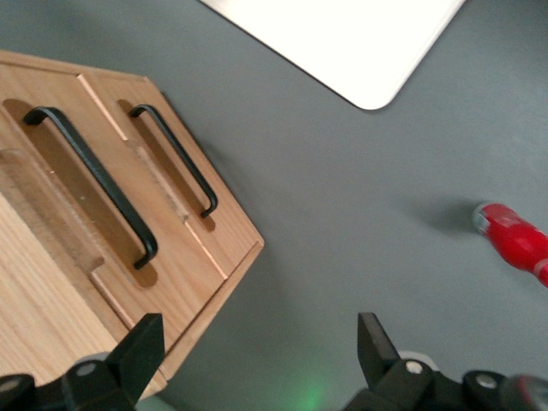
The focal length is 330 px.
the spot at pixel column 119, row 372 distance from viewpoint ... 10.5 cm.
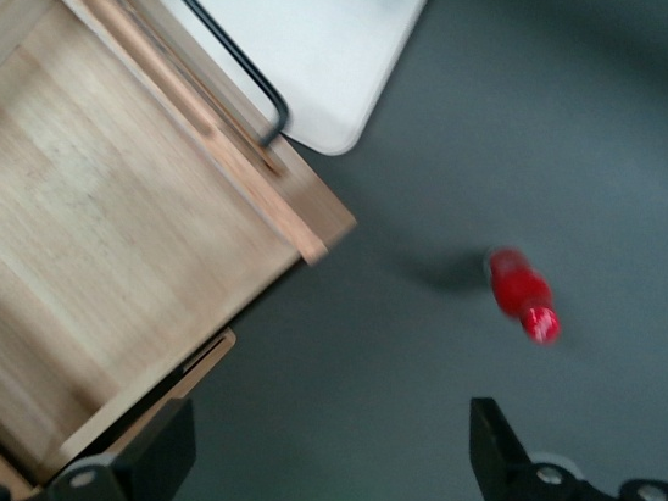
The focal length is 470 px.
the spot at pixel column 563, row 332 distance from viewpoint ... 56.6 cm.
